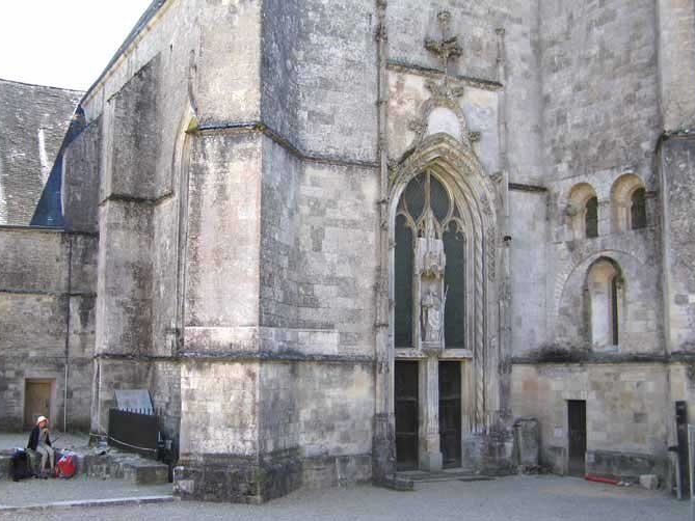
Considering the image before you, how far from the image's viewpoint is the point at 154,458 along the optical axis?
626 inches

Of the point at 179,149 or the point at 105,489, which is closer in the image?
the point at 105,489

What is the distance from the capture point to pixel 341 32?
16517 millimetres

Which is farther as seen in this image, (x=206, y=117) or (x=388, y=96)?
(x=388, y=96)

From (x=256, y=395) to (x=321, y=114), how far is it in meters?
5.73

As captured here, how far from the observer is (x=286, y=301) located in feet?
48.9

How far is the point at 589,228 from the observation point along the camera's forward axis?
17.8 metres

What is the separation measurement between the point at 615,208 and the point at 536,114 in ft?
9.90

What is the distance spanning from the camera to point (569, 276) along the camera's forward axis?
17.8 metres

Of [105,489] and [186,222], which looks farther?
[186,222]

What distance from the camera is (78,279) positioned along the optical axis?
77.5 feet

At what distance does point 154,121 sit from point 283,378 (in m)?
7.59

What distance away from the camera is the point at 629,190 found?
55.8ft

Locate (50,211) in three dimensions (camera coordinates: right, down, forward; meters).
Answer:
(-8.49, -1.41, 24.20)

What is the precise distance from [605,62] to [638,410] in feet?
23.3

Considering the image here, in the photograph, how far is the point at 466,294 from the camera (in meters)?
17.9

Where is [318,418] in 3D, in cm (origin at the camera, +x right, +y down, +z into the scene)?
(-53, 287, 1532)

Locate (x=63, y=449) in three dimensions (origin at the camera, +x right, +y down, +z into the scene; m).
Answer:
(-5.63, 3.76, 16.82)

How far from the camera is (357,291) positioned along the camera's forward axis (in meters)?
16.1

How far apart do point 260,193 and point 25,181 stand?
539 inches

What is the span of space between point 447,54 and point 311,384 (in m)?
7.51
